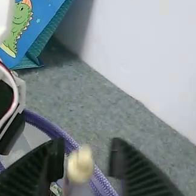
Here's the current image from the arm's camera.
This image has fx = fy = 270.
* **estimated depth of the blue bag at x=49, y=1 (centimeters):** 52
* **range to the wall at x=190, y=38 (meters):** 0.43
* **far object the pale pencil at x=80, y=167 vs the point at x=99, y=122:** point at x=99, y=122
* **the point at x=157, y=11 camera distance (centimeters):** 45
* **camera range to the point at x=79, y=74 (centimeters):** 56
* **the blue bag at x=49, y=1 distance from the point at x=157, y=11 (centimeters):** 21
